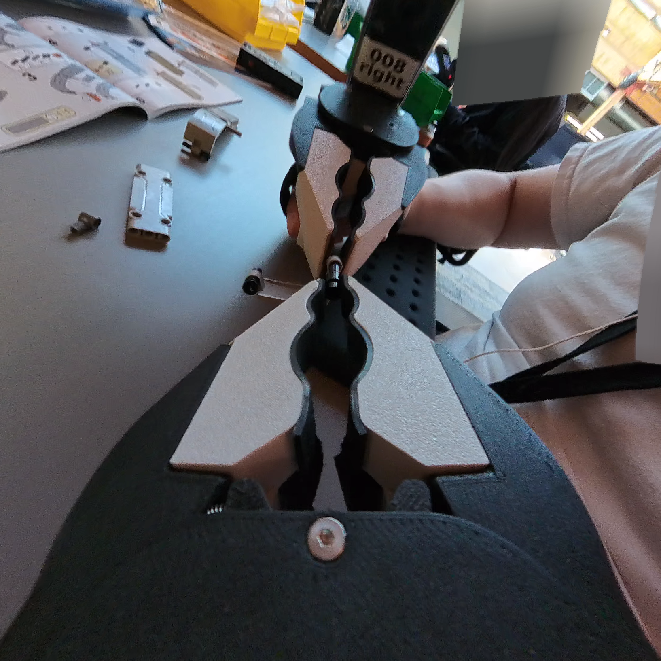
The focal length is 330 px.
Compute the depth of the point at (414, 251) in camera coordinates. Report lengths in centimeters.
The camera is 33.9 centimeters from the point at (414, 251).
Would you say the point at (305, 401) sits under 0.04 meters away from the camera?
Nope
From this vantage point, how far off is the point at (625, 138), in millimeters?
Maybe 297 millimeters.
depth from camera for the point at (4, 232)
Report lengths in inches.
Roughly 6.4 inches.
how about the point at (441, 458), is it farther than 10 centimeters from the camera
Nope
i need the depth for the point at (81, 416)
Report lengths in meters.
0.135 meters.
